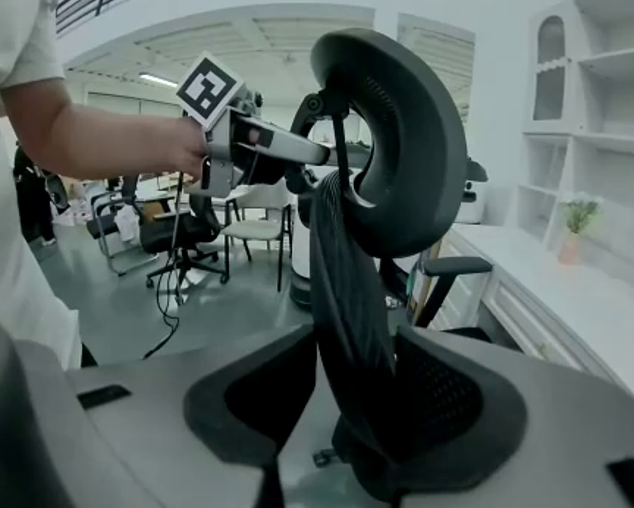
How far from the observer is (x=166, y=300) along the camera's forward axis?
5.095ft

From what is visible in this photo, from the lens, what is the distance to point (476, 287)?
2.326 feet

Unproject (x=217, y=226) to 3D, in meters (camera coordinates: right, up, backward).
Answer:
(-0.752, 0.188, -1.636)

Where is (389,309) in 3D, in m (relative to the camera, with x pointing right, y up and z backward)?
(0.514, -0.411, -1.551)

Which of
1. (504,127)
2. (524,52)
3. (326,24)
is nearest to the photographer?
(524,52)

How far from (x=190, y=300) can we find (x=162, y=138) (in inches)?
64.02

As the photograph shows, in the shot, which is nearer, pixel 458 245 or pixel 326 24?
pixel 458 245

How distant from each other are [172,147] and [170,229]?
59.67 inches

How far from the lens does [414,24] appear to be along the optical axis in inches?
49.20

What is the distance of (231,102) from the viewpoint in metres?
0.200

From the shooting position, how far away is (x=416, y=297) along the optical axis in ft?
4.246

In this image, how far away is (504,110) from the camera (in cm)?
98.6

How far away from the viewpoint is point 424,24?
47.66 inches

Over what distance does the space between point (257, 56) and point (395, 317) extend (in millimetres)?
4005

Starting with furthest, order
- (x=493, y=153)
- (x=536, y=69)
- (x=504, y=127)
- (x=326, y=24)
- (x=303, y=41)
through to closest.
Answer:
1. (x=303, y=41)
2. (x=326, y=24)
3. (x=493, y=153)
4. (x=504, y=127)
5. (x=536, y=69)

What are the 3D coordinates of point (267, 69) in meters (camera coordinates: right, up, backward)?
(-1.032, 3.259, -3.196)

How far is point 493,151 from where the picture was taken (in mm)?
1186

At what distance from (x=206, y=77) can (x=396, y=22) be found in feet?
7.211

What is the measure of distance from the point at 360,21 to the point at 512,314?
3077 millimetres

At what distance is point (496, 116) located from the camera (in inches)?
42.64

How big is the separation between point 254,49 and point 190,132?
360.9 cm

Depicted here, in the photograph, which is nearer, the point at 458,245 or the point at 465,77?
the point at 458,245
